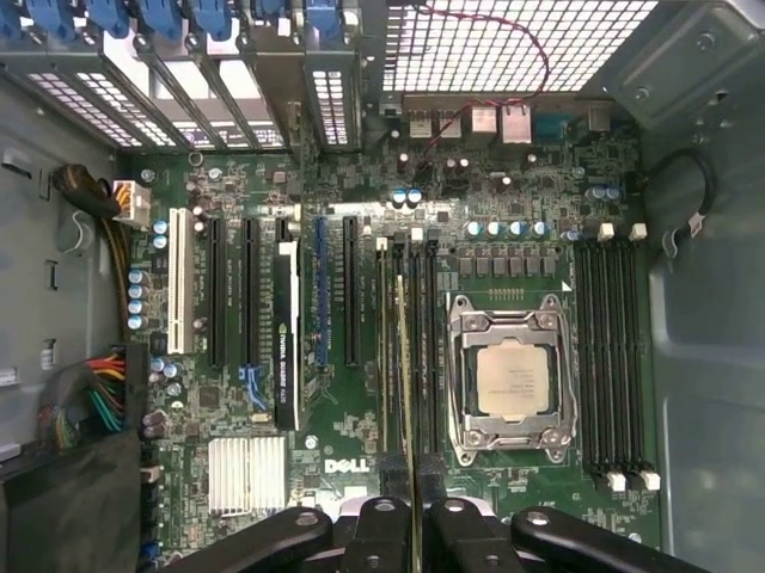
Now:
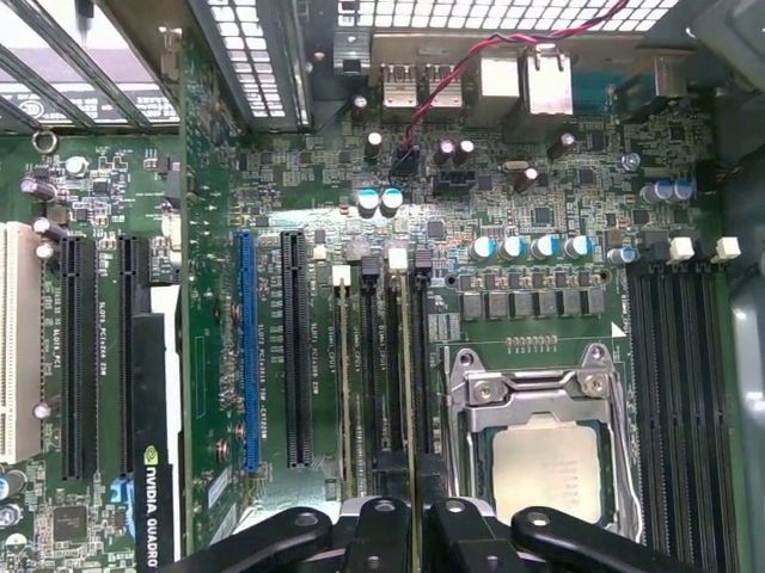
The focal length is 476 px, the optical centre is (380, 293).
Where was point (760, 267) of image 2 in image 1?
[662, 245]
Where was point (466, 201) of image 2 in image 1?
[464, 198]
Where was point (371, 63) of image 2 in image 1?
[402, 111]
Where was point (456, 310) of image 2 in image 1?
[455, 270]
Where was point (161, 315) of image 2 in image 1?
[288, 255]
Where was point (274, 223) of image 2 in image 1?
[338, 211]
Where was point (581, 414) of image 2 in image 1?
[537, 340]
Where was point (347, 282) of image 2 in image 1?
[385, 248]
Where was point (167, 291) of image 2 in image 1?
[290, 244]
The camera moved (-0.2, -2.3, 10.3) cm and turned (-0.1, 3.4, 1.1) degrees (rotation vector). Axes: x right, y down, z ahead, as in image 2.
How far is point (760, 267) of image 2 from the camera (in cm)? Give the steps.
In image 1: (662, 245)
Lens distortion: small
Corrected for the turn = (662, 245) rotated by (0.1, -3.4, -1.1) degrees = (624, 241)
Disparity in x = 624 - 760 = -136 px
Pixels from centre = 624 - 380 = 244 px
Depth = (focal length * move right - pixels from centre * move ahead) / disparity = (476 * (-0.2) - 244 * 10.3) / (-136) = (-95.2 - 2513.2) / (-136) = -2608.4 / (-136) = 19.2 cm
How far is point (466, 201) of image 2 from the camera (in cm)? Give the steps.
In image 1: (464, 198)
Lens distortion: small
Corrected for the turn = (464, 198) rotated by (0.1, -3.4, -1.1) degrees = (433, 197)
Disparity in x = 433 - 466 = -33 px
Pixels from centre = 433 - 380 = 53 px
Depth = (focal length * move right - pixels from centre * move ahead) / disparity = (476 * (-0.2) - 53 * 10.3) / (-33) = (-95.2 - 545.9) / (-33) = -641.1 / (-33) = 19.4 cm
